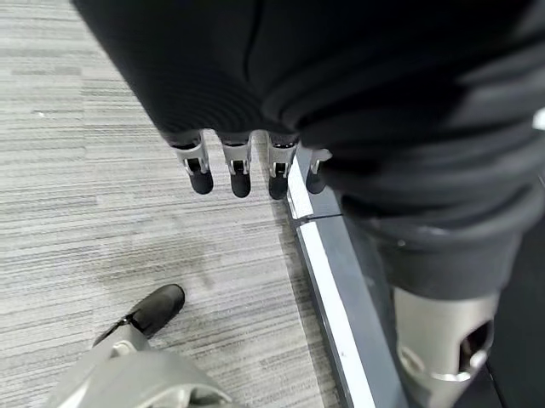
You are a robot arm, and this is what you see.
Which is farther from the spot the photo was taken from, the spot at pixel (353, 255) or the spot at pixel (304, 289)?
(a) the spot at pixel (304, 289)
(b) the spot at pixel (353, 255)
(a)
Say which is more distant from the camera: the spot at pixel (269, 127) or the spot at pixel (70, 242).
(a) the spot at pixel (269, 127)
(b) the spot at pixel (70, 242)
(b)
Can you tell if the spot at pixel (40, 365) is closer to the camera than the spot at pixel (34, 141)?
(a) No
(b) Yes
(b)
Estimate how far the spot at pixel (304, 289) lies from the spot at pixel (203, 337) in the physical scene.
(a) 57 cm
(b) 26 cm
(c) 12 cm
(b)
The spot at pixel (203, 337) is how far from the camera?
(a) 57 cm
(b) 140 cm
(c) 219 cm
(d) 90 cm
(a)
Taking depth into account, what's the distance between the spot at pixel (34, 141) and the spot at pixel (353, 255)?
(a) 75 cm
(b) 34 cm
(a)
